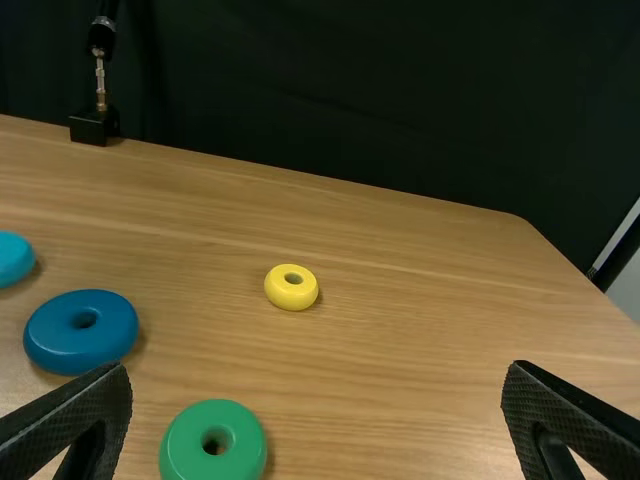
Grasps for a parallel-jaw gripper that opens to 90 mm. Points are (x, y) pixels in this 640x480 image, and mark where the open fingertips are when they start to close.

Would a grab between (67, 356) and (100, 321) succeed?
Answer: No

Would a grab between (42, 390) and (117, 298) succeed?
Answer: Yes

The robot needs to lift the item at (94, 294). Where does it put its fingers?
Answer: [[4, 352], [153, 323]]

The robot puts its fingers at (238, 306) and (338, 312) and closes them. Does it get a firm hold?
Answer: No

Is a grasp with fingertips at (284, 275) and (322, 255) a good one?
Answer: No

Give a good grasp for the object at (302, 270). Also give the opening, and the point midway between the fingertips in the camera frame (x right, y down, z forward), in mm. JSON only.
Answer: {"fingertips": [[252, 283], [326, 302]], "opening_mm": 69, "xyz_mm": [-22, 47, 354]}

